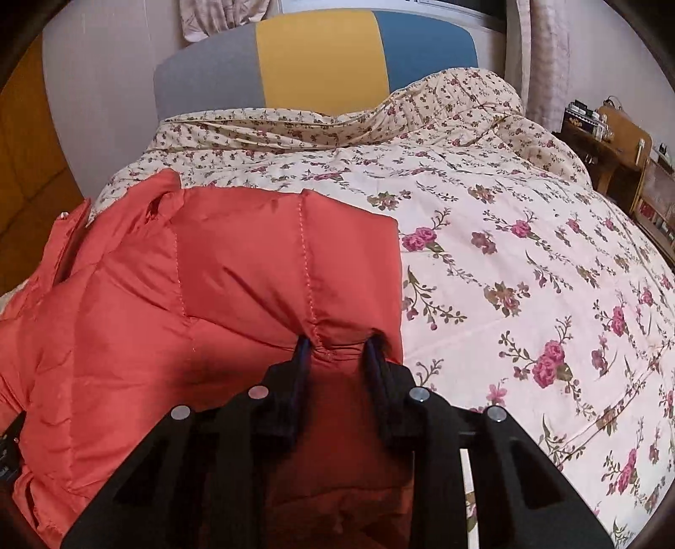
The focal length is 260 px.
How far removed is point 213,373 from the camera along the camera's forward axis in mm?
109

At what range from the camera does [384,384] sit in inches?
3.28

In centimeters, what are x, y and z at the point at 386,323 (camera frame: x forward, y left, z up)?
(10.7, -2.1, -1.7)

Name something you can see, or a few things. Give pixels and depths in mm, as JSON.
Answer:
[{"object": "floral bedspread", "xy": [506, 261], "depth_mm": 150}]

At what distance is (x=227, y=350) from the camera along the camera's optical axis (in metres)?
0.112

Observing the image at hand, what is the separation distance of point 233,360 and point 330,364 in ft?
0.150

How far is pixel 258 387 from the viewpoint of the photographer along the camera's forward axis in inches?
3.04

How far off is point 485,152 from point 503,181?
27.6 centimetres

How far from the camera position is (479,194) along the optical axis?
0.667 feet

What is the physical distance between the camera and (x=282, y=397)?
2.95 inches

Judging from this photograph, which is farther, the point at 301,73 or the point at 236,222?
the point at 301,73

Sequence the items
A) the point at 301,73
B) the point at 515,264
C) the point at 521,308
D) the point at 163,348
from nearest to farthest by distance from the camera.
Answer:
1. the point at 163,348
2. the point at 521,308
3. the point at 515,264
4. the point at 301,73

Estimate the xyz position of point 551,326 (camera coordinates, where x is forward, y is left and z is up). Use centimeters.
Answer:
(11.4, -12.8, -2.6)

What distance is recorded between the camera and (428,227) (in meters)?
0.177

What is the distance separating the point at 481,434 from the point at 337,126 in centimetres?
69.4

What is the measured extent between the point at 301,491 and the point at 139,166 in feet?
2.540

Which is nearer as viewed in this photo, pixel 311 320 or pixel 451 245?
pixel 311 320

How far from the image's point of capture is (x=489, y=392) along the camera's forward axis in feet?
0.327
